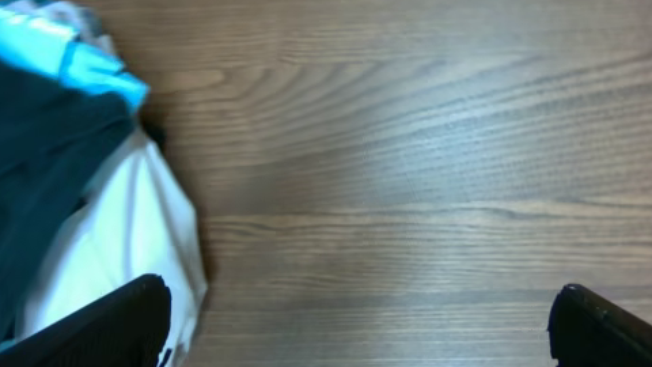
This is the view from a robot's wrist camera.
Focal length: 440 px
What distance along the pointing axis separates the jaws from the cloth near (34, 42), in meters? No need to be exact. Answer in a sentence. The approach-axis offset between the TCP and the cloth near (34, 42) is 0.18 meters.
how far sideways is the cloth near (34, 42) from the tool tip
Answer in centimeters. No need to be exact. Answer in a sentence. Compared with the fingertips, the cloth near (34, 42) sits off to the side by 19 centimeters to the left.
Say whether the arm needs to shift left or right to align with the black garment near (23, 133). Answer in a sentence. In this image, the black garment near (23, 133) sits on the gripper's left.
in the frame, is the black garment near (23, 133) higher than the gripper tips Yes.
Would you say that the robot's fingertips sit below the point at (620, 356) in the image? No.
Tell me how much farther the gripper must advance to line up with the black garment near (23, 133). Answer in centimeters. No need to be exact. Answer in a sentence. Counting only the direction the gripper points, the black garment near (23, 133) is ahead of the jaw tips by 14 centimeters.
